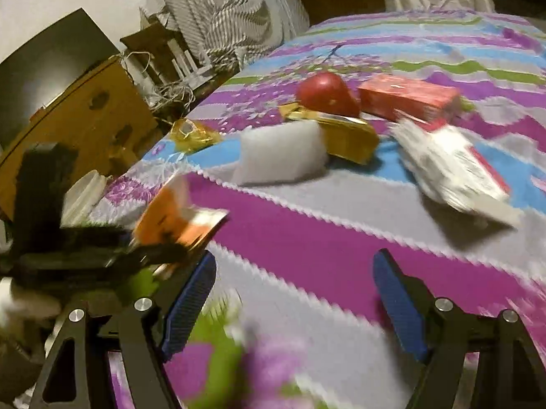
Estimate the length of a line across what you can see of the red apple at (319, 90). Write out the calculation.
True size ~ 7.0 cm
Opposite edges: (298, 86), (357, 99)
Size in pixels = sqrt((357 - 298)**2 + (99 - 86)**2) = 60 px
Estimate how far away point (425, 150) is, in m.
0.17
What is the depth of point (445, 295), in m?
0.12
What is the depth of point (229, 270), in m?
0.18
